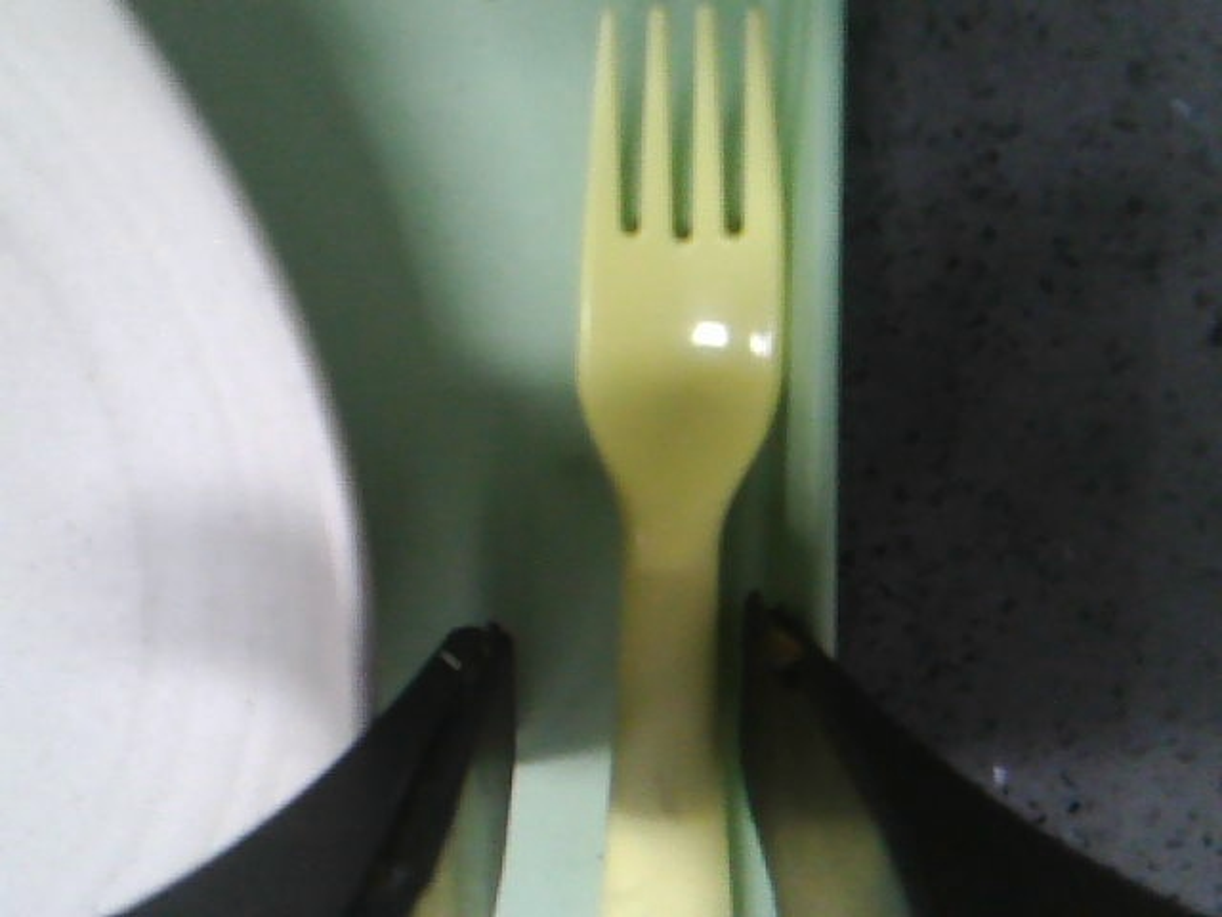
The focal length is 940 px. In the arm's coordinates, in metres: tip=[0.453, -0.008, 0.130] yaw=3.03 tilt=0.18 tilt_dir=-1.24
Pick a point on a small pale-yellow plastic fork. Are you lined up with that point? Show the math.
Small pale-yellow plastic fork: at (680, 310)
Where the gripper would land: (629, 694)
Offset right in the image ≈ 0.007 m
Offset up in the image ≈ 0.047 m
Image right, in the arm's axes = (cos(yaw), sin(yaw)) = (cos(3.03), sin(3.03)) = (-0.994, 0.111)
Image up, in the arm's axes = (-sin(yaw), cos(yaw)) = (-0.111, -0.994)
Move = offset right × image right + offset up × image up = 0.007 × (-0.994, 0.111) + 0.047 × (-0.111, -0.994) = (-0.012, -0.046) m
Target = tip + move = (0.453, -0.008) + (-0.012, -0.046) = (0.441, -0.054) m
Distance to move = √((-0.012)² + (-0.046)²) = 0.048 m
Lined up (within 0.02 m)? 0.048 ≥ 0.02, so no
